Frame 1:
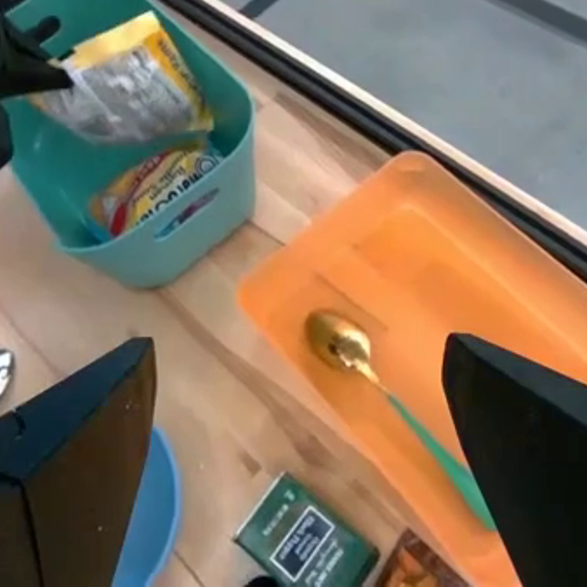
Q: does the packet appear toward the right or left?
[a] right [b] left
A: [b] left
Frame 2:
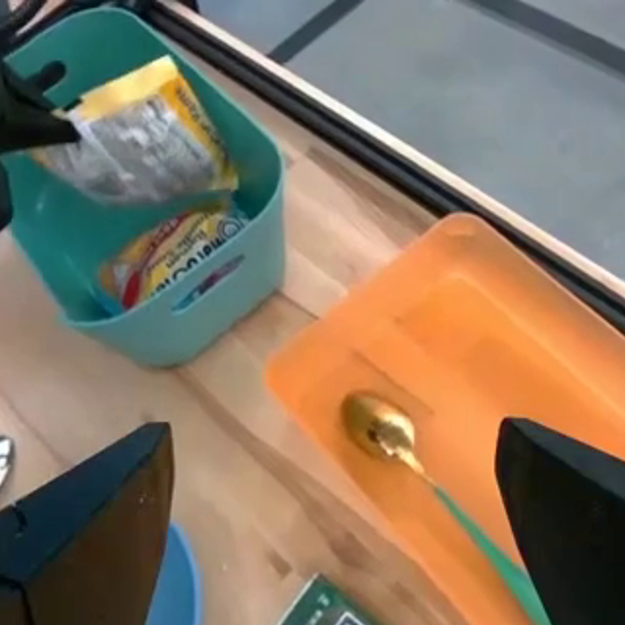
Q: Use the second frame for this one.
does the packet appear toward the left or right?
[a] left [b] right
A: [a] left
